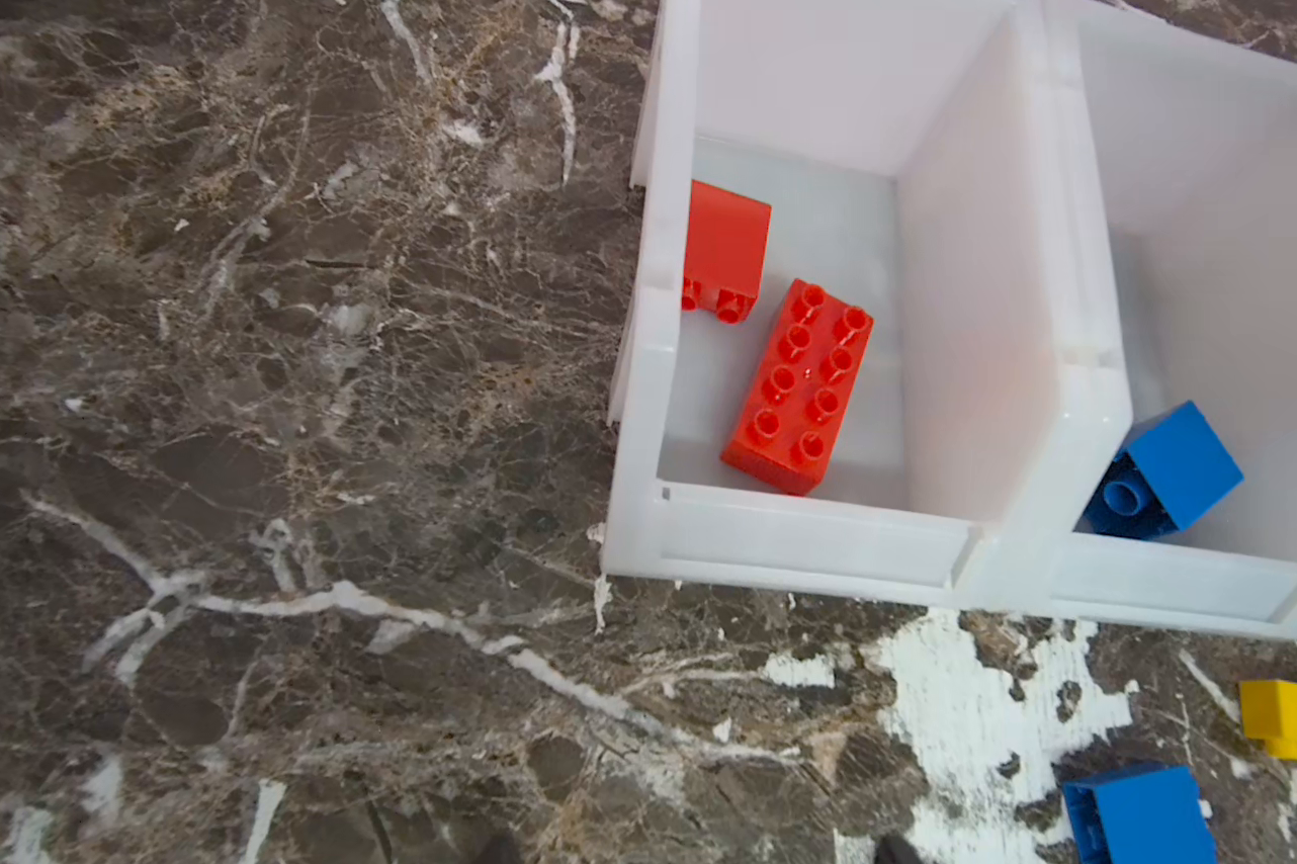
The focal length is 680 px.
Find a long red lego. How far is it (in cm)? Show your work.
Pixel: (782, 443)
Endpoints: (756, 371), (846, 407)
Size in the image = √((846 - 756)² + (407 - 371)²) = 97 px
Physical size ≈ 3.1 cm
Depth = focal length × physical size / size in the image = 680 × 3.1 / 97 = 21.7 cm
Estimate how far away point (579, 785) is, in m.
0.200
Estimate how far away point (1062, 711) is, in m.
0.240
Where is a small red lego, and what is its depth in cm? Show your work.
Pixel: (728, 220)
Endpoints: (715, 313), (732, 193)
Size in the image = √((732 - 715)² + (313 - 193)²) = 121 px
Physical size ≈ 4.1 cm
Depth = focal length × physical size / size in the image = 680 × 4.1 / 121 = 23.0 cm
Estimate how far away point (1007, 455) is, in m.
0.194
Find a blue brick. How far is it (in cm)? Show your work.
Pixel: (1146, 844)
Endpoints: (1077, 846), (1201, 812)
Size in the image = √((1201 - 1077)² + (846 - 812)²) = 129 px
Physical size ≈ 4.1 cm
Depth = focal length × physical size / size in the image = 680 × 4.1 / 129 = 21.6 cm
